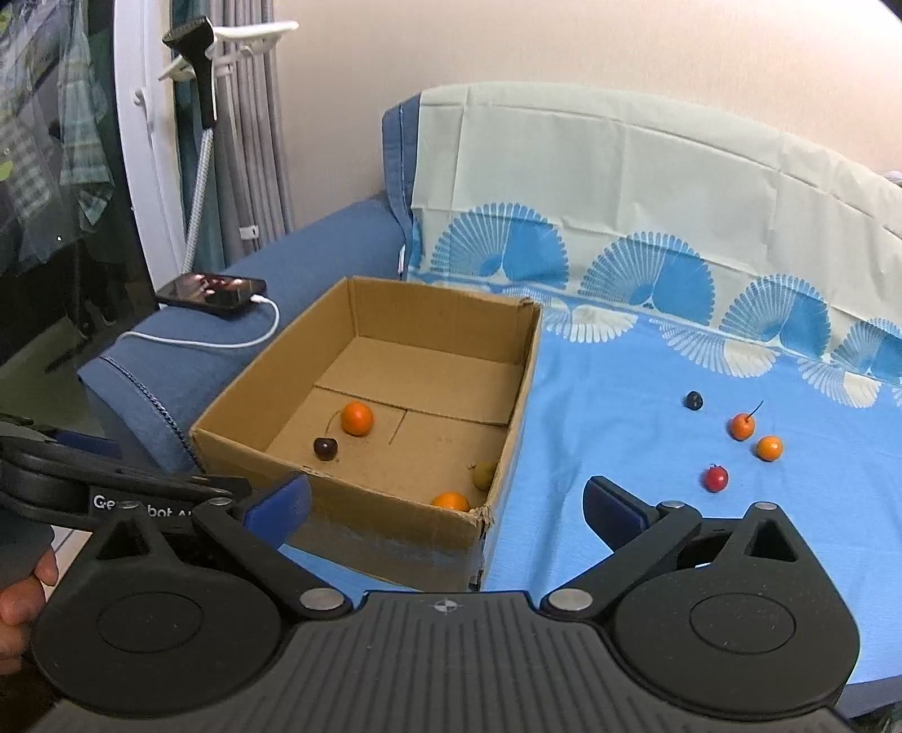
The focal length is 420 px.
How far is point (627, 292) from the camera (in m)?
0.73
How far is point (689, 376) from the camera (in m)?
0.59
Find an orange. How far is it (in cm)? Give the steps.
Pixel: (358, 421)
Opposite edges: (357, 401), (357, 436)
Size in pixels = 436 - 401 = 35 px
True size ≈ 3.9 cm
Depth = focal length × true size / size in pixels = 420 × 3.9 / 35 = 46.8 cm
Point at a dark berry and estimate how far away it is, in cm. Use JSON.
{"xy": [324, 446], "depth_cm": 43.3}
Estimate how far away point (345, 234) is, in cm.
68.3
